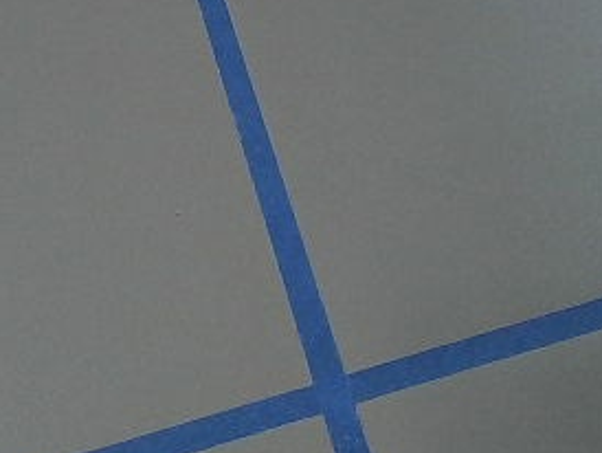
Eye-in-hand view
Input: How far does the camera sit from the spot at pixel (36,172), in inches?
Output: 14.4
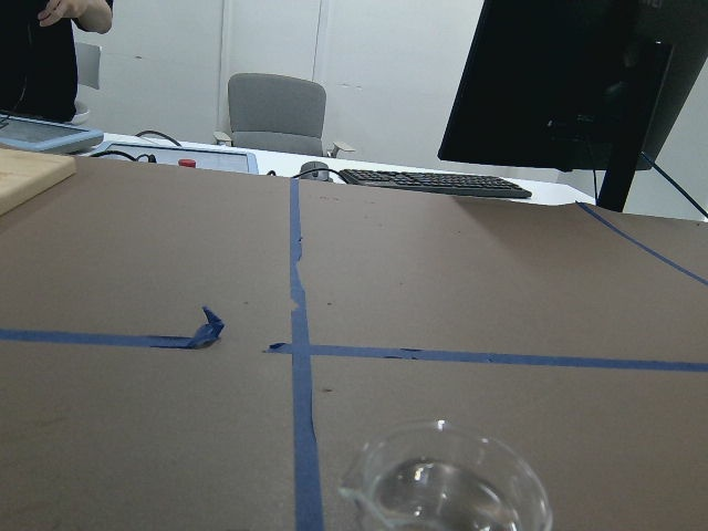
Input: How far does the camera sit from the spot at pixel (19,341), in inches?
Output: 10.3
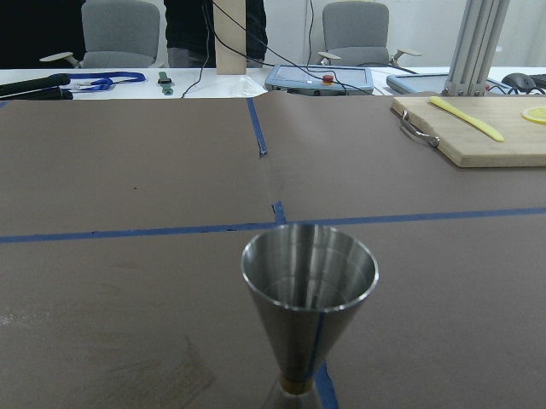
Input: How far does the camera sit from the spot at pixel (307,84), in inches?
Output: 42.0
